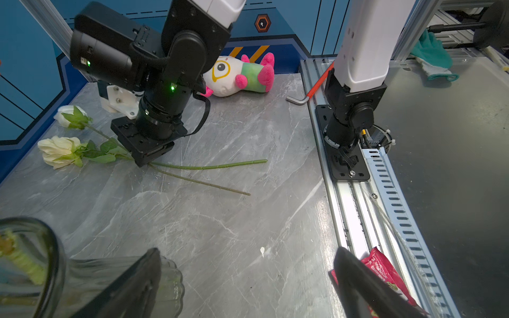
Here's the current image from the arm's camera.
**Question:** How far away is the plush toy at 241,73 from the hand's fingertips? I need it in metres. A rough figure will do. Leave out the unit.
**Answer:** 0.44

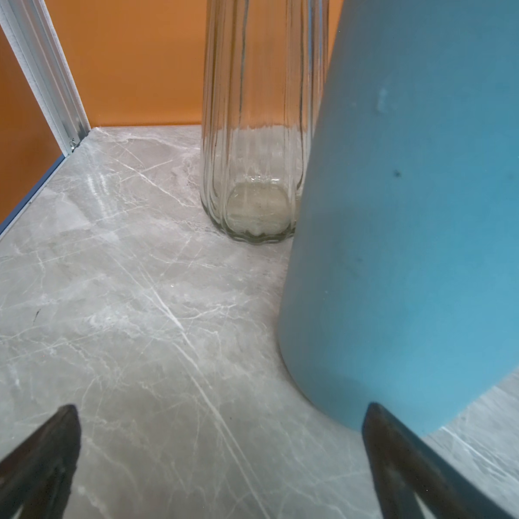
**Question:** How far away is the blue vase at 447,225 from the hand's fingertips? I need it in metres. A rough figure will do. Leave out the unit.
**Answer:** 0.08

